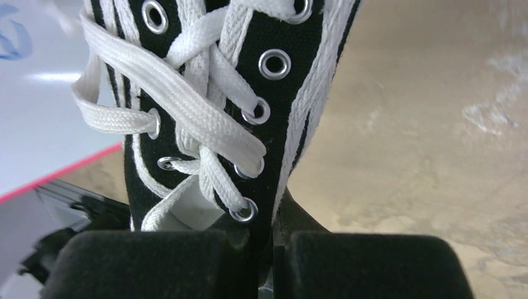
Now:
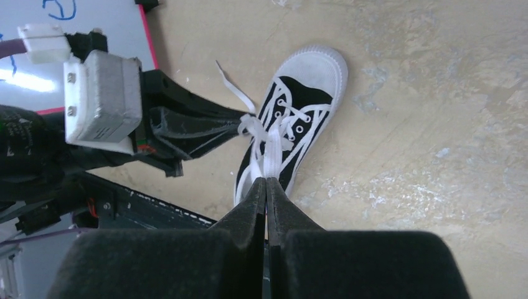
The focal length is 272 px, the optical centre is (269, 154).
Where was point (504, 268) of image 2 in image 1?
out of view
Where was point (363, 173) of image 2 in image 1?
[480, 215]
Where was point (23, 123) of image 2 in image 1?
moved
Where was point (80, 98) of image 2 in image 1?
moved
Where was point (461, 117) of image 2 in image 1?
out of view
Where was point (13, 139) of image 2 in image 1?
moved
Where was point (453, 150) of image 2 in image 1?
out of view
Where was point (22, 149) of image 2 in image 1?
moved
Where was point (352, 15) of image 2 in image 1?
out of view
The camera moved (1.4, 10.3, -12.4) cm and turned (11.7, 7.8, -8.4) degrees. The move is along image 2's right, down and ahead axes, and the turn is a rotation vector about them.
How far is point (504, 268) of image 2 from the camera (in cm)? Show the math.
Match in image 1: out of view, so can't triangulate
Estimated depth ≈ 33.4 cm
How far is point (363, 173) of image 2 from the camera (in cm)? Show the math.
Match in image 1: (480, 215)
Lens distortion: small
With the camera's turn undone = (480, 215) rotated by (-11.7, -7.8, 8.4) degrees = (425, 296)
Parallax in y = 296 - 173 = 123 px
Pixels from centre = 296 - 154 = 142 px
Depth = (focal length × move down - pixels from centre × move ahead) / parallax = (272 × 10.3 - 142 × (-12.4)) / 123 = (2801.6 - (-1760.8)) / 123 = 4562.4 / 123 = 37.1 cm
